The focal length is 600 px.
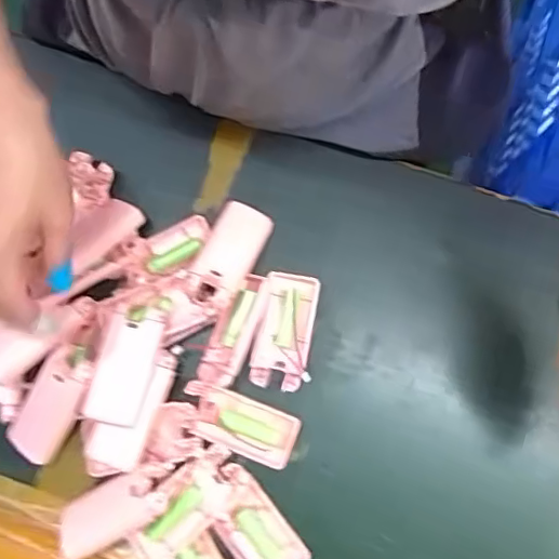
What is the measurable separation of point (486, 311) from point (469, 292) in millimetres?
25

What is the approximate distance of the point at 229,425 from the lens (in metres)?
0.495

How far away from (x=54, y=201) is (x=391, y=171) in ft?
1.175

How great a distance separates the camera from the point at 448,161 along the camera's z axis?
52.0 cm

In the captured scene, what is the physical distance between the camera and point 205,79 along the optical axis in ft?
1.262

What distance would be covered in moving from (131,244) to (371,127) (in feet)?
0.732

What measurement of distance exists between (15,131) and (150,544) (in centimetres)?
30.8

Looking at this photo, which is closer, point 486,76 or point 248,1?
point 248,1

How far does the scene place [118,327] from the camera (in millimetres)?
474

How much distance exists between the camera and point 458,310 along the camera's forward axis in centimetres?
59.5

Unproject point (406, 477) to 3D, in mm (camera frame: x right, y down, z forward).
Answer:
(127, 196, 612)

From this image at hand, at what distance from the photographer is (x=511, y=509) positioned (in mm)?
573

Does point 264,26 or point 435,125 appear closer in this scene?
point 264,26

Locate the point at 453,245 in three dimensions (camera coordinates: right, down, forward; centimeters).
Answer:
(17.8, -3.5, 60.5)

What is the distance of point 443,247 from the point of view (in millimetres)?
609

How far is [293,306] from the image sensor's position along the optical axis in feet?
1.651

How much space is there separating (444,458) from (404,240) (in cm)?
22.3

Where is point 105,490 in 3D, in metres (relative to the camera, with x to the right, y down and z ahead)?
(-0.133, 0.161, 0.479)

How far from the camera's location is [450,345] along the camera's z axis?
0.591m

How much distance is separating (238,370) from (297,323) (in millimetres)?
61

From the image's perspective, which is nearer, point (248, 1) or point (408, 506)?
point (248, 1)

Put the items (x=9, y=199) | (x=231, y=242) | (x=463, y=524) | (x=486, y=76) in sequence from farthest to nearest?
(x=463, y=524) → (x=231, y=242) → (x=486, y=76) → (x=9, y=199)

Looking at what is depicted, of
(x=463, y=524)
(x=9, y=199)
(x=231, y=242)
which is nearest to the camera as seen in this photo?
(x=9, y=199)
